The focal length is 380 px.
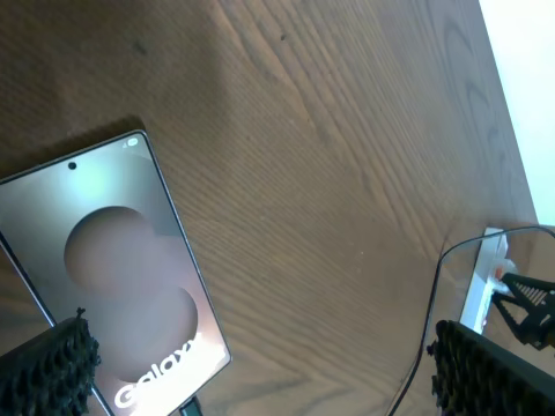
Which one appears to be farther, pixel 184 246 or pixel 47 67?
pixel 184 246

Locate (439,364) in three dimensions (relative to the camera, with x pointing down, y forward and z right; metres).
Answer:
(0.040, 0.096, 0.041)

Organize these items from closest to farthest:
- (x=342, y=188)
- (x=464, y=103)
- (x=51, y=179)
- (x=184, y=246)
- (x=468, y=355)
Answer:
(x=468, y=355)
(x=51, y=179)
(x=184, y=246)
(x=342, y=188)
(x=464, y=103)

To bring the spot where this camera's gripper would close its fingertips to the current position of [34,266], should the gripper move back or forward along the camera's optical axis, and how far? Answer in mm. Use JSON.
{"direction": "forward", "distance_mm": 65}

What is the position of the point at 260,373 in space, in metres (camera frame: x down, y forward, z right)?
(0.128, 0.288, -0.013)

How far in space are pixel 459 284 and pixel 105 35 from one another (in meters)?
0.603

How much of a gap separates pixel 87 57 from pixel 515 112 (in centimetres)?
74.1

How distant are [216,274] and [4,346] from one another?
0.383ft

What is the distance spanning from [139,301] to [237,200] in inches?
3.51

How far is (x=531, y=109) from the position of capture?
0.666m

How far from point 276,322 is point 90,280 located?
0.513 feet

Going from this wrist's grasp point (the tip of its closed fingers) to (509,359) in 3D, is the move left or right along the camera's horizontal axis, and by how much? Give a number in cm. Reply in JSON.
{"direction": "right", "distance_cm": 4.6}

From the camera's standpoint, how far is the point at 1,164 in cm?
15.5

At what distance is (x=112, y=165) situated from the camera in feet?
0.582

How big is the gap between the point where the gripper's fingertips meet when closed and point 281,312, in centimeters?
20.6

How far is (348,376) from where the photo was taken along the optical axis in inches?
15.16

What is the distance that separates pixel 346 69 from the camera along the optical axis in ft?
1.046

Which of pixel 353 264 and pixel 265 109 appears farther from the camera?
pixel 353 264

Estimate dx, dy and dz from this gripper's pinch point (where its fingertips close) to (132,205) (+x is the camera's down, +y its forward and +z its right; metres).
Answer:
(-0.035, 0.092, -0.071)

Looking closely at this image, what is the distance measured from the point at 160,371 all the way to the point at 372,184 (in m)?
0.254

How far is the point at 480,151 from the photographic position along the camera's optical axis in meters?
0.599

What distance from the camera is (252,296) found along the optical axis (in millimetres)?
271

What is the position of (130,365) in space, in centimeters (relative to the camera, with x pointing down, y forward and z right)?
(8.4, 19.8, -7.9)

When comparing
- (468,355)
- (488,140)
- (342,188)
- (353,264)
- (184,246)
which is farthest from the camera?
(488,140)

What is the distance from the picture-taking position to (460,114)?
0.518m

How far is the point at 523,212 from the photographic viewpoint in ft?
2.862

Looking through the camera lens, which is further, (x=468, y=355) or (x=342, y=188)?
(x=342, y=188)
